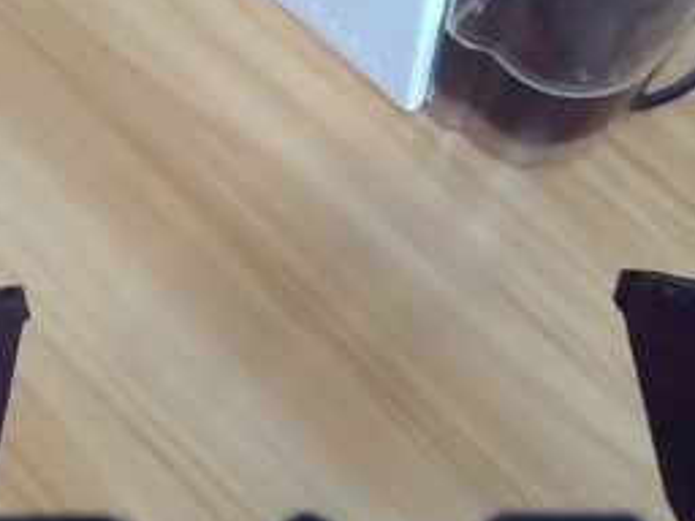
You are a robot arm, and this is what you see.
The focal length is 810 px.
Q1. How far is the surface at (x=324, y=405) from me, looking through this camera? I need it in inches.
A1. Approximately 13.0 inches.

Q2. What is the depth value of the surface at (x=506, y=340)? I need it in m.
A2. Estimated at 0.338 metres.

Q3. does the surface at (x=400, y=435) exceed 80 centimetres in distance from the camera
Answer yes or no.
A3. No

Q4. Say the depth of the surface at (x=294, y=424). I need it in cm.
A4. Roughly 32.7 centimetres from the viewpoint.

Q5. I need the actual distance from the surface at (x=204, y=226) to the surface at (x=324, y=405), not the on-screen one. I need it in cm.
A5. About 9.4 centimetres.

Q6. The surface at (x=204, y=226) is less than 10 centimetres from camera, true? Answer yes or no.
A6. No

